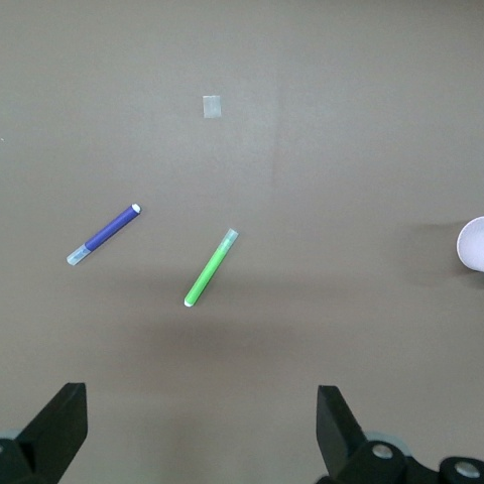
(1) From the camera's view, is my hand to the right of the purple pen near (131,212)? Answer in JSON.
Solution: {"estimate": true}
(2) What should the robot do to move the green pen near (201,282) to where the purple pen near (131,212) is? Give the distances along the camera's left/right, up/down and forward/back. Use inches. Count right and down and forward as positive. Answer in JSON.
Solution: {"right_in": -3.9, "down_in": -4.0, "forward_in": -0.4}
